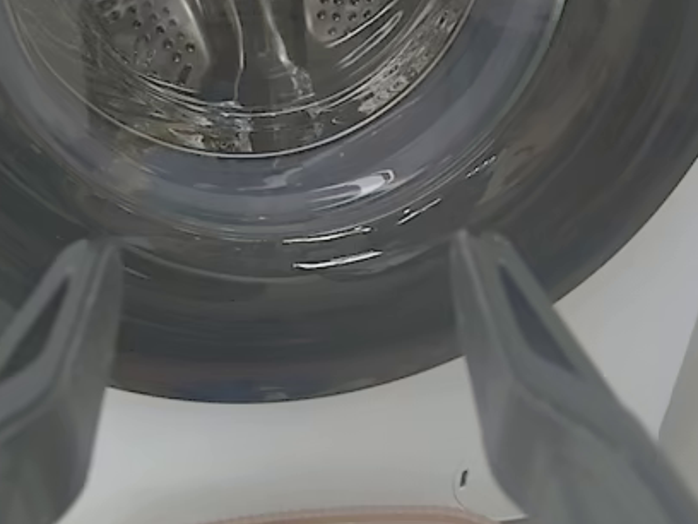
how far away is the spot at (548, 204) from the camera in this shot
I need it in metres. Approximately 0.470 metres.
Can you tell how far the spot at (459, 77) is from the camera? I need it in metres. The spot at (459, 77) sits about 0.494 metres away.
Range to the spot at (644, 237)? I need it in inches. Depth: 21.5 inches.
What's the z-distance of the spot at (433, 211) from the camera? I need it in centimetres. It's roughly 48.3 centimetres from the lens.
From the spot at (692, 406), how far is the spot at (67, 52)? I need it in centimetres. Straight line: 69.2 centimetres.
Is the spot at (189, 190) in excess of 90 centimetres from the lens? No
